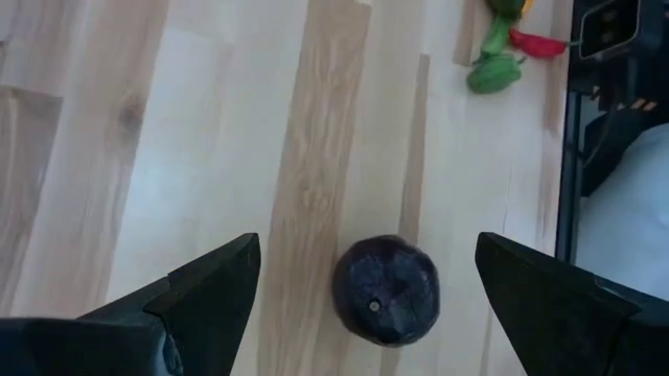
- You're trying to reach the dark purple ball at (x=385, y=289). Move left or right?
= right
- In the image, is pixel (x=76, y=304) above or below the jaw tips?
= below
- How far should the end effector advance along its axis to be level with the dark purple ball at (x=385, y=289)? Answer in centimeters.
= 6.3
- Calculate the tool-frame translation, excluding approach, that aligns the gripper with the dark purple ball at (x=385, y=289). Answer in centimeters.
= right: 1.6; down: 6.1
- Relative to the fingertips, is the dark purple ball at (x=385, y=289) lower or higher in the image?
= lower
